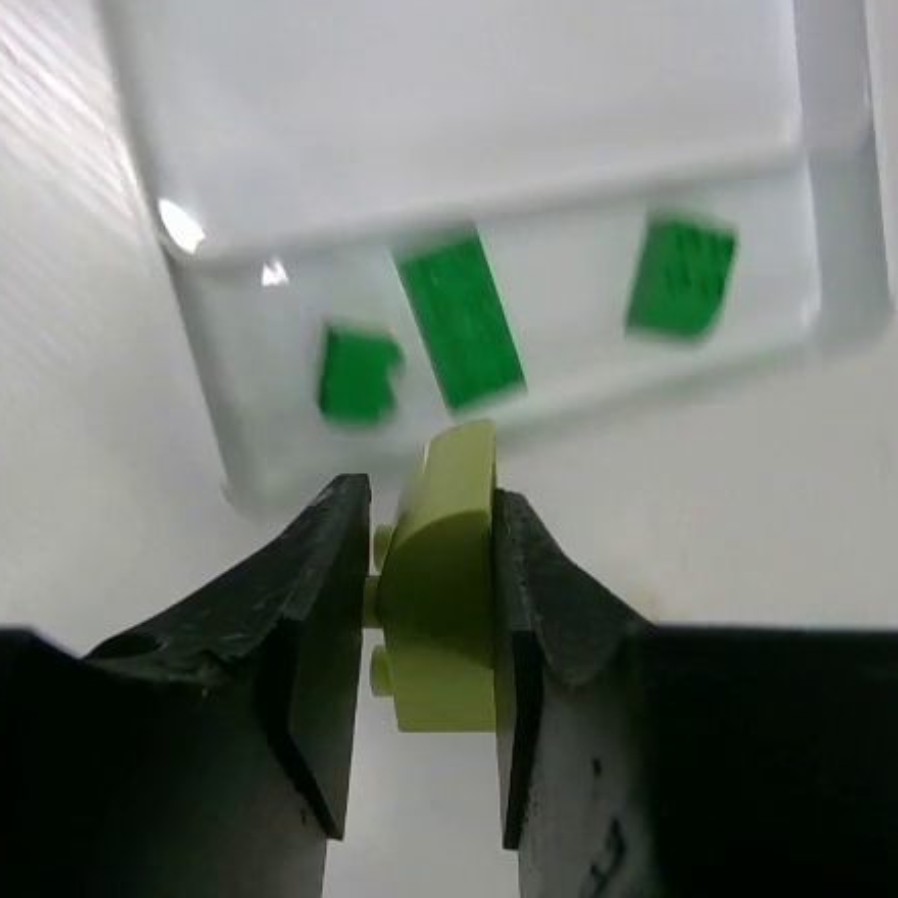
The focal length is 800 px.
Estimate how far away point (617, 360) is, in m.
0.33
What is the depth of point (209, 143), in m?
0.27
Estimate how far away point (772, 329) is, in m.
0.35
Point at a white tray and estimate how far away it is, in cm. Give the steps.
Pixel: (347, 90)
Endpoints: (154, 209), (869, 119)
Size in pixels = √((869 - 154)² + (209 - 119)²) = 721 px
Real size ≈ 27.0 cm
Distance = focal length · real size / size in pixels = 800 · 27.0 / 721 = 30.0 cm
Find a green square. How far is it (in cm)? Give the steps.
Pixel: (688, 256)
Endpoints: (670, 335), (695, 221)
Size in pixels = √((695 - 670)² + (335 - 221)²) = 117 px
Real size ≈ 4.7 cm
Distance = focal length · real size / size in pixels = 800 · 4.7 / 117 = 32.1 cm
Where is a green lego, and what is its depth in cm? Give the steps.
Pixel: (362, 358)
Endpoints: (355, 422), (366, 329)
Size in pixels = √((366 - 355)² + (422 - 329)²) = 94 px
Real size ≈ 3.4 cm
Distance = focal length · real size / size in pixels = 800 · 3.4 / 94 = 28.9 cm
